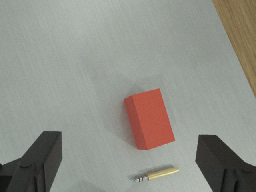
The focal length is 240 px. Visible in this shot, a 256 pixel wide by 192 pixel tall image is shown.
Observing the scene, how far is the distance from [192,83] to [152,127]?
0.085 metres

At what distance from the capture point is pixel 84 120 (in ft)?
0.761

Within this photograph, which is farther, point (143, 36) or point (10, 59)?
point (143, 36)

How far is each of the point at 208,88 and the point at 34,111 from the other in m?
0.190

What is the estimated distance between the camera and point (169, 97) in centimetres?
26.7

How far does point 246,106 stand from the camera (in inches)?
11.78

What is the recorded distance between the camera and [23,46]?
225 mm

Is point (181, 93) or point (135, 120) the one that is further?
point (181, 93)

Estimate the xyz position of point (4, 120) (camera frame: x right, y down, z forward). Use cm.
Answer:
(-10.7, 2.1, 20.9)

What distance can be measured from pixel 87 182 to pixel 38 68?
4.53 inches

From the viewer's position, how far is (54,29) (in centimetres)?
23.8

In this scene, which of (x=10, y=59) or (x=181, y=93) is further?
(x=181, y=93)

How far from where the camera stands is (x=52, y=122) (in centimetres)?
22.2

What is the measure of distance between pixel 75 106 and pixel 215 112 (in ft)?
0.520

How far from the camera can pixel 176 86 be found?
0.272 metres

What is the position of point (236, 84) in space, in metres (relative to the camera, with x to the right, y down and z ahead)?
(0.131, -0.013, 0.300)

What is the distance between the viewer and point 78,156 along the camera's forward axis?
224mm
